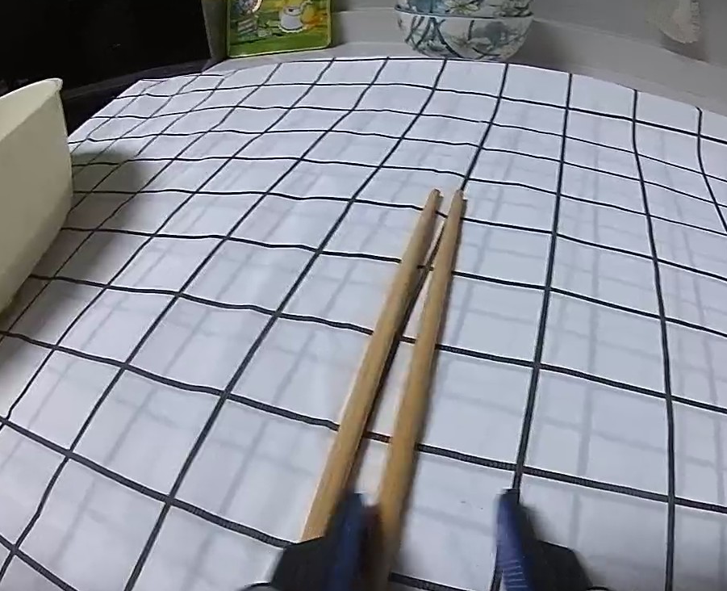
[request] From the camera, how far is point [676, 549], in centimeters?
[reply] The depth is 10.0 cm.
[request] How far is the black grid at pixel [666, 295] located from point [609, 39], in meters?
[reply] That's roughly 0.365 m.
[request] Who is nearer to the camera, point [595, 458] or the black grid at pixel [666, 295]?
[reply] Point [595, 458] is nearer.
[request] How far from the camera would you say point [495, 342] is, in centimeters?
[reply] Point [495, 342] sits about 16.2 cm away.
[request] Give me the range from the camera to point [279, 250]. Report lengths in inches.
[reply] Point [279, 250] sits about 8.3 in away.
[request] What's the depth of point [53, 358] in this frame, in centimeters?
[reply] I'd say 17.9 cm.
